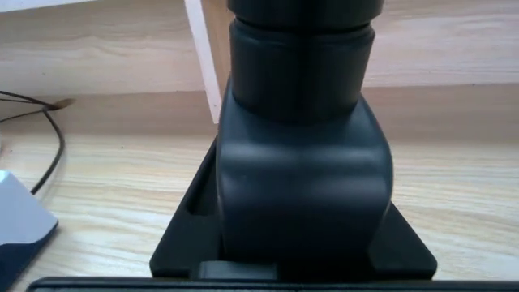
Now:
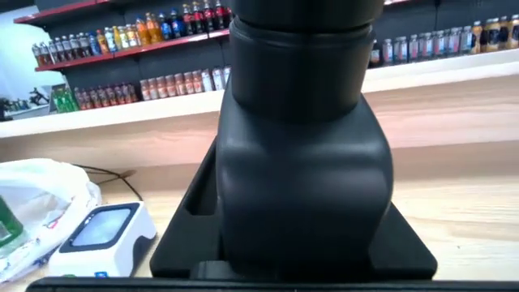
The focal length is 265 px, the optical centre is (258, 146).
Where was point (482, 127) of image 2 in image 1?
out of view
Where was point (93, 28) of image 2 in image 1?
out of view
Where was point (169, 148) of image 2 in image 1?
[118, 68]
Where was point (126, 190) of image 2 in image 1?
[47, 130]
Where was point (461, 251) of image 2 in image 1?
out of view
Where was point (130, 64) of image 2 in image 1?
out of view
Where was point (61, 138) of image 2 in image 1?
out of view
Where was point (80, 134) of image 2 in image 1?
out of view
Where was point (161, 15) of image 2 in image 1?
out of view
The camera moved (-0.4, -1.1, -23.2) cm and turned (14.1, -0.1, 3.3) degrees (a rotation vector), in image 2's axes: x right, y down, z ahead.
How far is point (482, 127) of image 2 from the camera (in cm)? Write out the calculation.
In image 1: out of view, so can't triangulate
Depth ≈ 50.1 cm
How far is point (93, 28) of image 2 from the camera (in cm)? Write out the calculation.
In image 1: out of view, so can't triangulate
Depth ≈ 218.7 cm
